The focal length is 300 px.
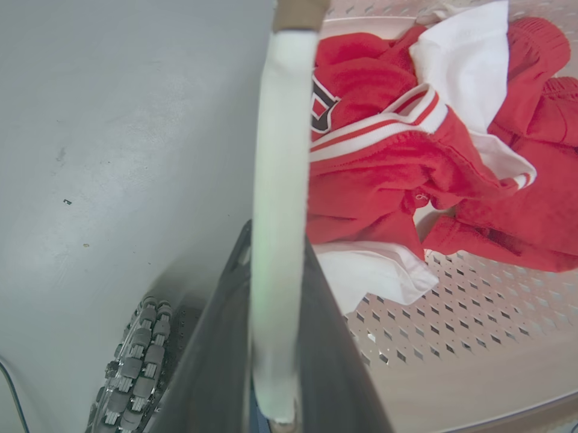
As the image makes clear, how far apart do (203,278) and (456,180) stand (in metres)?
0.32

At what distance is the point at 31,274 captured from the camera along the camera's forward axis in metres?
0.34

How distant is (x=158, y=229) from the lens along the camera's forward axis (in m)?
0.37

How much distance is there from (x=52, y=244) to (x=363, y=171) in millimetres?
373

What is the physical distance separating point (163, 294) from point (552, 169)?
1.428 ft

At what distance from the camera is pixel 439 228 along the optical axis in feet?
0.88

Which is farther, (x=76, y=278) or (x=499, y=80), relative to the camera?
(x=76, y=278)

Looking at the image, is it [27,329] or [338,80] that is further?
[27,329]

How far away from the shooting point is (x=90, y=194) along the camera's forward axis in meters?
0.34

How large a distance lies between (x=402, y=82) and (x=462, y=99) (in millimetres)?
47

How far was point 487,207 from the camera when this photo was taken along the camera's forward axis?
0.25 meters

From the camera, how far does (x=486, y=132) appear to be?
0.737 ft

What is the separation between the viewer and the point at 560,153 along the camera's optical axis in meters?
0.23

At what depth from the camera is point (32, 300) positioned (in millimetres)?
347

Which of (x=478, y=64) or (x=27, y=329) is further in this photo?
(x=27, y=329)

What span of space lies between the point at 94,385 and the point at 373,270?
41.0cm

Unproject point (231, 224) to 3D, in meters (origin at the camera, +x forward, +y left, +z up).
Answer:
(0.394, 0.077, -0.010)

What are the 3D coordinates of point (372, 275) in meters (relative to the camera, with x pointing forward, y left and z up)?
(0.223, -0.063, -0.044)

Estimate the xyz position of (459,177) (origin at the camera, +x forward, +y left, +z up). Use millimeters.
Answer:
(217, -126, 29)

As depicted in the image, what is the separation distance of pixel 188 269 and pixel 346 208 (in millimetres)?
260

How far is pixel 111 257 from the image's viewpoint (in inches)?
14.37
